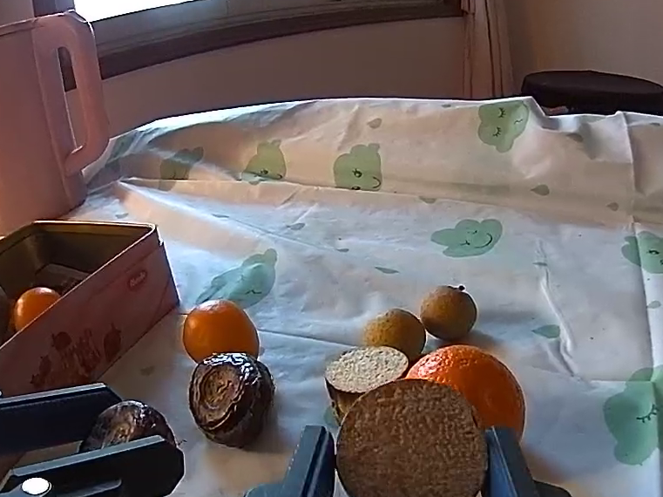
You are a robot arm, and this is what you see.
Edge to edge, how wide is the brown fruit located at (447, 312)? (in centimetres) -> About 2.6 centimetres.
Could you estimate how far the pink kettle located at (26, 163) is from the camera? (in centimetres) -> About 42.8 centimetres.
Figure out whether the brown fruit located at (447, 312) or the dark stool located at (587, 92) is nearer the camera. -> The brown fruit.
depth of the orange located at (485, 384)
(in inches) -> About 6.8 inches.
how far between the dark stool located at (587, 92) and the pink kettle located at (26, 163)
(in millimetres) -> About 1858 millimetres.
